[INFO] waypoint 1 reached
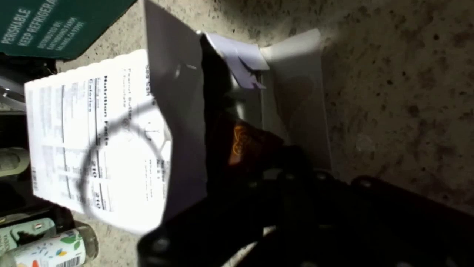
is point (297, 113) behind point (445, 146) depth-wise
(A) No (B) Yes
B

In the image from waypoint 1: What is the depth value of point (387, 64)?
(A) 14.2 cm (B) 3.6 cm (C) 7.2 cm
A

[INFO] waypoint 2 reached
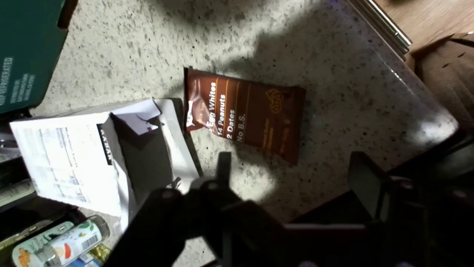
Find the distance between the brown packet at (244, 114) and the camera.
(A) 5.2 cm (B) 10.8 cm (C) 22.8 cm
C

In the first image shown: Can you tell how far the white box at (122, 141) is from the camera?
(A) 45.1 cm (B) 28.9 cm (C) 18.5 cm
C

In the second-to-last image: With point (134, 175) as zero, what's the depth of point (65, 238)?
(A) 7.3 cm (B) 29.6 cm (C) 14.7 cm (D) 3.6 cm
C

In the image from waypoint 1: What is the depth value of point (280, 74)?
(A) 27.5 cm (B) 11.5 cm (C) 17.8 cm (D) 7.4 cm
C

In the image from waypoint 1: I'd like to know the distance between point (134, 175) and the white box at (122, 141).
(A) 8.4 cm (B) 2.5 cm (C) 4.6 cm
B

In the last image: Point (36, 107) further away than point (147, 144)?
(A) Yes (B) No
A

